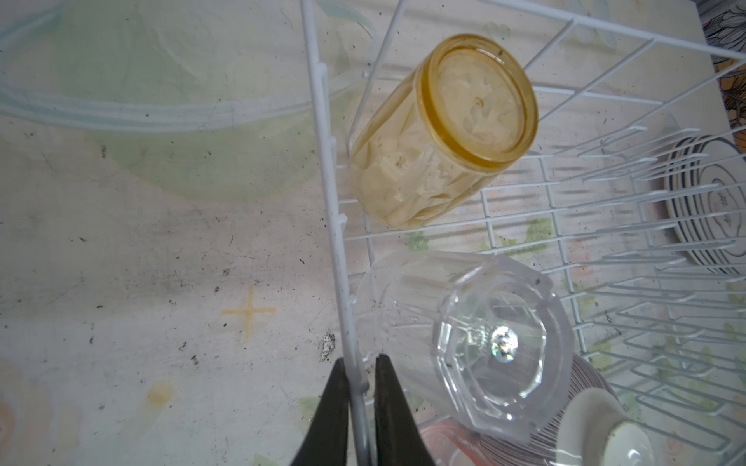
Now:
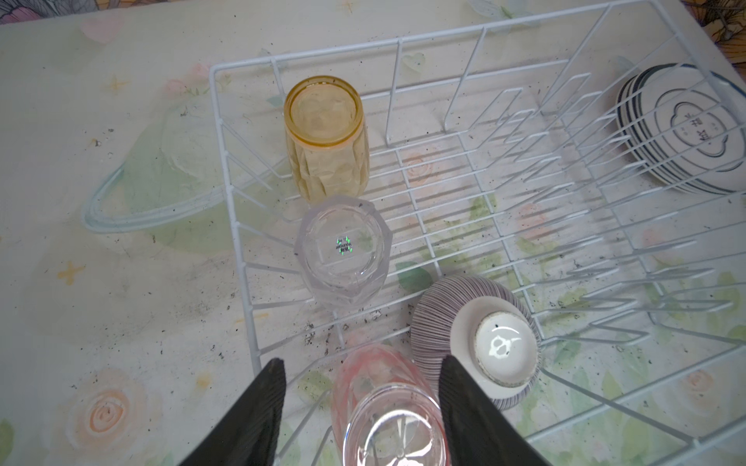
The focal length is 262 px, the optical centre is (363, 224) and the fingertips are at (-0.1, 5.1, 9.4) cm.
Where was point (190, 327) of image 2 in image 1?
[149, 308]
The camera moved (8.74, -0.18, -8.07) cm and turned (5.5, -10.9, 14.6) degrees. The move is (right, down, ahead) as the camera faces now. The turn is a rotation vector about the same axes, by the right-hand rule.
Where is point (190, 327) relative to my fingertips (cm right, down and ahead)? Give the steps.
In image 1: (149, 308)
Lens distortion: small
With the camera's turn undone = (149, 308) rotated by (-5.5, 10.9, -14.6) degrees = (242, 367)
Parallax in x = 242 - 190 = 52 px
Pixels from centre = 242 - 363 = -121 px
Depth = (focal length · move right - pixels from centre · move ahead) / parallax = (262 · 8.74 - (-121) · (-8.07)) / 52 = (2289.88 - 976.47) / 52 = 1313.41 / 52 = 25.3 cm
Right of the camera ≈ -16.7 cm
Down from the camera ≈ 9.3 cm
Offset = (right, down, depth) - fingertips = (-16.7, 9.3, 25.3) - (-0.1, 5.1, 9.4) = (-16.6, 4.2, 15.9) cm
Between the fingers? no
